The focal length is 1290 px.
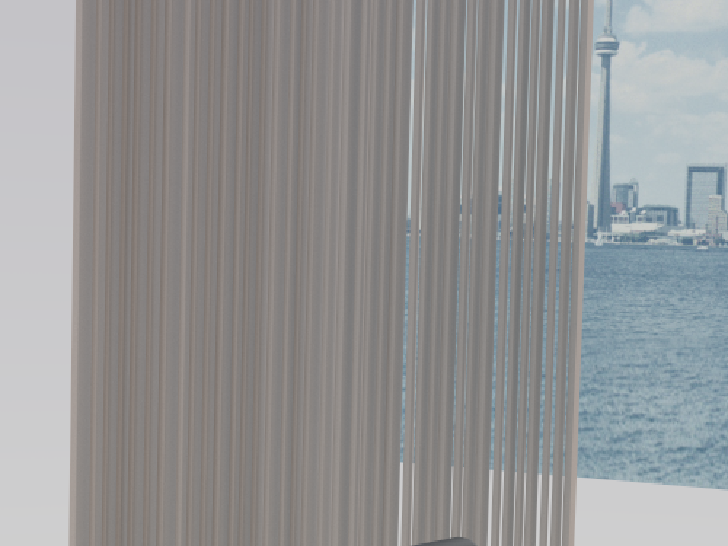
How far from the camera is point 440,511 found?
287cm

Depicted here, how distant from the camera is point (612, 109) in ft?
105

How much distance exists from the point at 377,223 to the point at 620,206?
98.0 feet

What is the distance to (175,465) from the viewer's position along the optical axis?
2824 mm

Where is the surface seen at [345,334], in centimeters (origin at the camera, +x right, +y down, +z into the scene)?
(-4, 13, 284)

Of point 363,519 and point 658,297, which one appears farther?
point 658,297

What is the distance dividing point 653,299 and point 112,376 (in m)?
30.0

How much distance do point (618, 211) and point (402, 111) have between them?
2988cm

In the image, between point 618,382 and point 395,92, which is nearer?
point 395,92

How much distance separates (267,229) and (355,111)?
0.32 m

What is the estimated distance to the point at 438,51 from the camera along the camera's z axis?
284 cm

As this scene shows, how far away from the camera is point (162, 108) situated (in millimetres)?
2787

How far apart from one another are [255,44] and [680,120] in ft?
98.1

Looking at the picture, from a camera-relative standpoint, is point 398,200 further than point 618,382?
No

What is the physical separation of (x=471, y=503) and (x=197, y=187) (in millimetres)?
928

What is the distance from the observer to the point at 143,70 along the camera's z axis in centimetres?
276

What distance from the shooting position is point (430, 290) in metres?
2.89

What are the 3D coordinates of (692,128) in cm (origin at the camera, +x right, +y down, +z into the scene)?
(806, -355, 3132)

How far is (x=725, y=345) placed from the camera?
102 feet

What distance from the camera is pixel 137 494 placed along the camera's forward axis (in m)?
2.79

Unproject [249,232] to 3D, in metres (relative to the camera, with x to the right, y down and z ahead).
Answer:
(-0.24, -0.09, 2.79)
